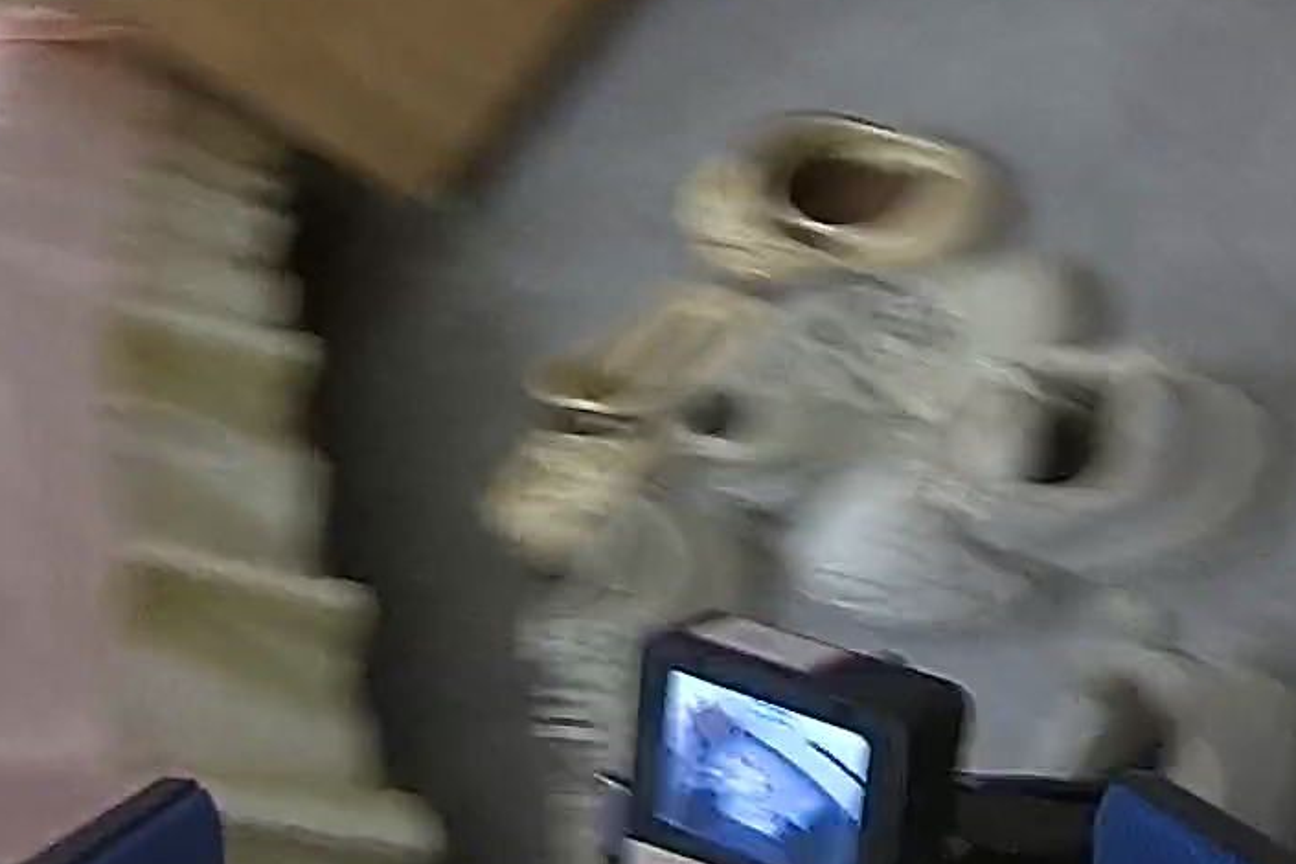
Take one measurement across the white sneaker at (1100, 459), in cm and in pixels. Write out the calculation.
Real size ≈ 12.8 cm
Edges: (1064, 571), (1138, 347)
Apparent size = √((1138 − 1064)² + (571 − 347)²) = 236 px
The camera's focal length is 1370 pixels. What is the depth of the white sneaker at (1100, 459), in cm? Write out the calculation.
Distance from the camera = focal length × real size ÷ apparent size = 1370 × 12.8 ÷ 236 = 74.3 cm
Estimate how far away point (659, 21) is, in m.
1.402
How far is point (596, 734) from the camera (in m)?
0.826
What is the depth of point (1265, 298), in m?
0.711
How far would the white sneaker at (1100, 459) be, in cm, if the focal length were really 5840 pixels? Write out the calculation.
Distance from the camera = focal length × real size ÷ apparent size = 5840 × 12.8 ÷ 236 = 316.7 cm
